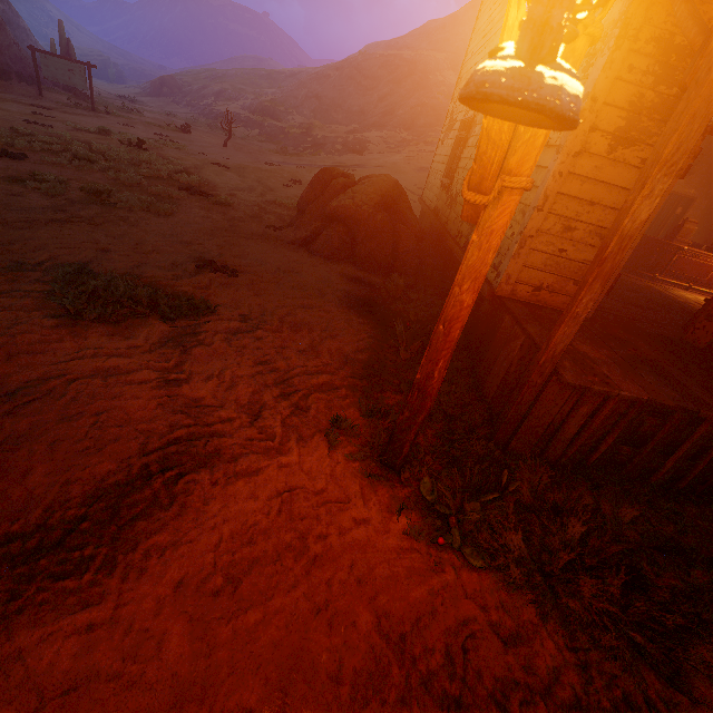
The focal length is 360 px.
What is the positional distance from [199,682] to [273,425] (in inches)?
67.4

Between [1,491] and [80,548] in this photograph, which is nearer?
[80,548]

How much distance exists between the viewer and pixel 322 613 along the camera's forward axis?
200cm

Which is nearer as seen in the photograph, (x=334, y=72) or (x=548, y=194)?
(x=548, y=194)

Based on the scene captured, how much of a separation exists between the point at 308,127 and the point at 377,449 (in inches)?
1392

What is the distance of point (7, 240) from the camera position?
15.9 feet

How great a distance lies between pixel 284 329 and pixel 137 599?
10.4 ft

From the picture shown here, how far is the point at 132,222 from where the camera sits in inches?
260

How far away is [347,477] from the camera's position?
283 centimetres

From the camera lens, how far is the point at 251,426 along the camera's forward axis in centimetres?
305

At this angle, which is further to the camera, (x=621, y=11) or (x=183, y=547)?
(x=621, y=11)

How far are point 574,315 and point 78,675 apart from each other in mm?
3629

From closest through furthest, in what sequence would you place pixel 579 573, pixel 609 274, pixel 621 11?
pixel 579 573 < pixel 609 274 < pixel 621 11

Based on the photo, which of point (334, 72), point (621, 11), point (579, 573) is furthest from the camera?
point (334, 72)

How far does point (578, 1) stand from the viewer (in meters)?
0.69

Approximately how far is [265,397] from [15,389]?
1.91 m

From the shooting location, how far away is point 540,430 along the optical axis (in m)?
3.37

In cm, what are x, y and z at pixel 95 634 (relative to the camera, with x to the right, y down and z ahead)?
(-124, 132, 169)

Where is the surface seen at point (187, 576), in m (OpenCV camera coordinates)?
(-0.94, 1.22, 1.98)

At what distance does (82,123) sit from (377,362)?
61.4 feet

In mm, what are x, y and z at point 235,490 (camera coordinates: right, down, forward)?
(-845, 938, 2492)

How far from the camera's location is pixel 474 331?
16.6ft

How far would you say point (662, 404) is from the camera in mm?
3041
